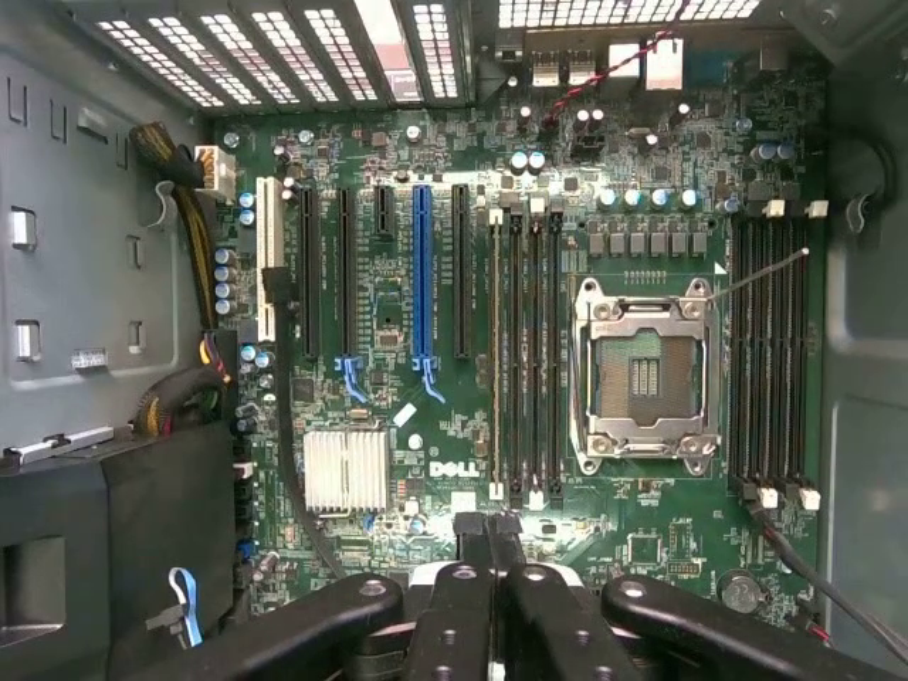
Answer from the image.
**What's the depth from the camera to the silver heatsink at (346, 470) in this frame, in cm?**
29.8 centimeters or so.

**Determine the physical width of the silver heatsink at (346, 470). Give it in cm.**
Looks like 4.4 centimeters.

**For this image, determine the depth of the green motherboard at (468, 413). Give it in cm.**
30.1 centimeters or so.

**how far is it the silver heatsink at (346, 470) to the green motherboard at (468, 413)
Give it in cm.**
Straight line: 7.2 centimeters.

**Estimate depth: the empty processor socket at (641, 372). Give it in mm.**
Maybe 291 millimeters.

